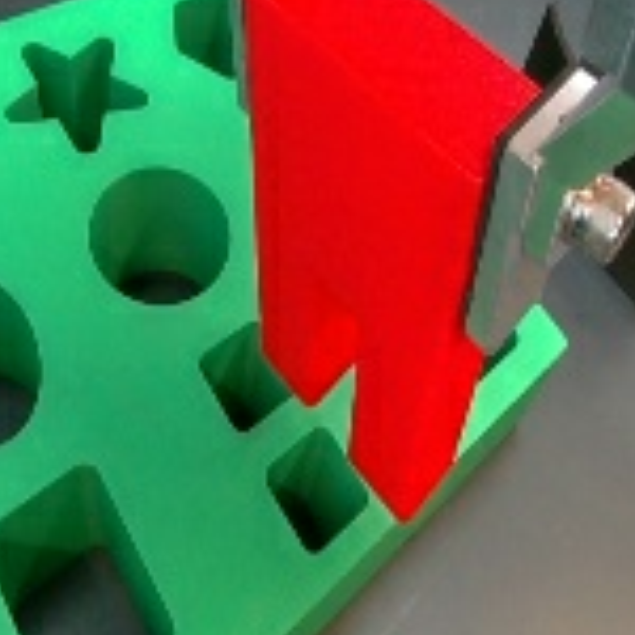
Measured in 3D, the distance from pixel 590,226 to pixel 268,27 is 7.0 cm.
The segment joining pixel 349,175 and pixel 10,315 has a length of 15.8 cm.
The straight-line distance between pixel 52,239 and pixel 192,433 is 7.8 cm.
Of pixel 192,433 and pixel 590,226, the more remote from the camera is pixel 192,433.
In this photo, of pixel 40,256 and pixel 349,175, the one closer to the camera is pixel 349,175.
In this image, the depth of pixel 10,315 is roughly 23.8 cm.
